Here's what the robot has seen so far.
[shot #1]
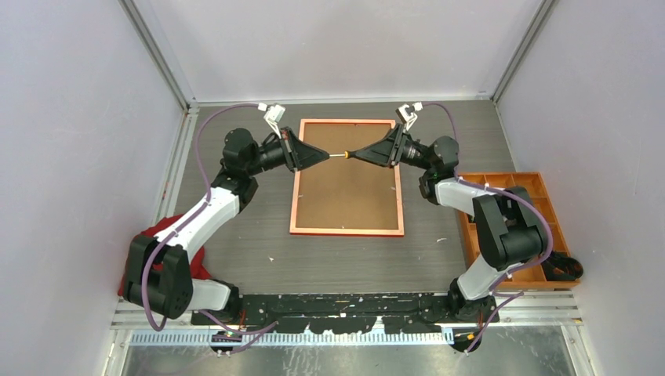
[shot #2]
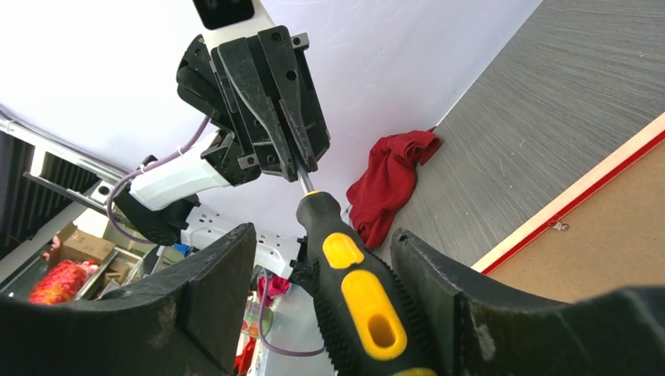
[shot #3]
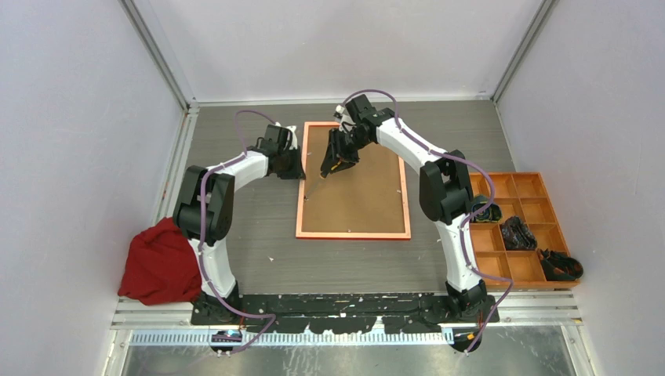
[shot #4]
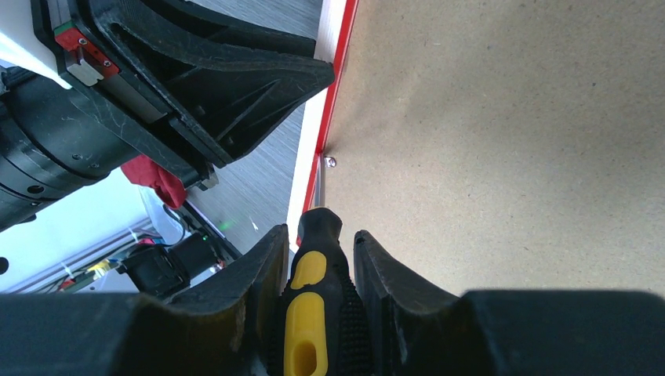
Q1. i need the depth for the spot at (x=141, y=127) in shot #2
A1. roughly 794 mm

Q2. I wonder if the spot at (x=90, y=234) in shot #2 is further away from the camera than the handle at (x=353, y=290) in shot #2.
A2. yep

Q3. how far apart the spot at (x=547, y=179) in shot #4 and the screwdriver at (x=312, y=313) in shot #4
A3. roughly 127 mm

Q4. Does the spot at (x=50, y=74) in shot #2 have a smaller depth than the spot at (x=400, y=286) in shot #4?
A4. nope

